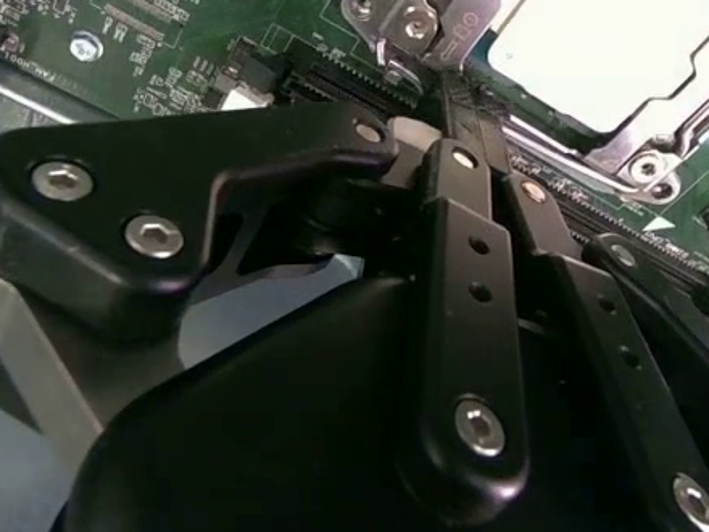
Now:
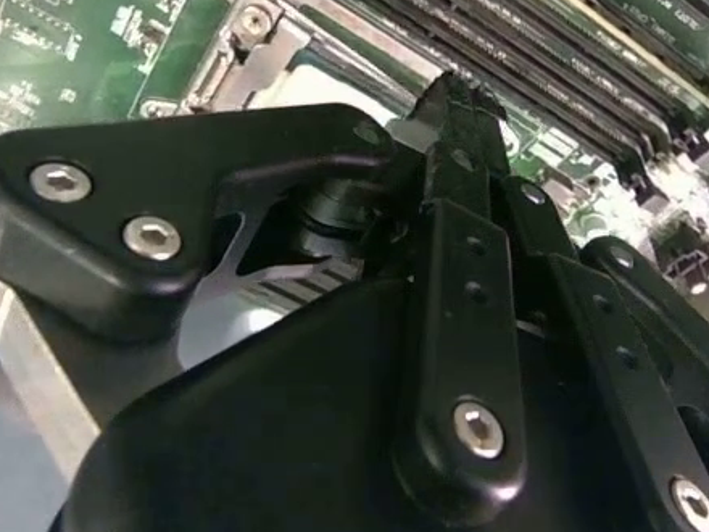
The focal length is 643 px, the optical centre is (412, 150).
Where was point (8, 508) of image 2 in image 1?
out of view
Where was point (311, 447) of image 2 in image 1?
on the gripper
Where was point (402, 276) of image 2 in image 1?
on the gripper
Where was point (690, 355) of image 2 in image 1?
on the gripper
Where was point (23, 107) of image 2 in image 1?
[175, 10]
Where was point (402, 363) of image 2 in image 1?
on the gripper
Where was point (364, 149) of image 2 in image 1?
on the gripper
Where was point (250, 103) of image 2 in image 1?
out of view
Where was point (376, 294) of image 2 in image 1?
on the gripper
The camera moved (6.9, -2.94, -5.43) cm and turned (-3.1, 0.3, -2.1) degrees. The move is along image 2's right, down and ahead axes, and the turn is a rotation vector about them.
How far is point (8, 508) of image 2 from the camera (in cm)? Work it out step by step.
Match in image 1: out of view, so can't triangulate
Depth ≈ 29.2 cm
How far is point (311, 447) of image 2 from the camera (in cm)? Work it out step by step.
Match in image 1: it moves with the camera, so can't triangulate
Depth ≈ 6.1 cm
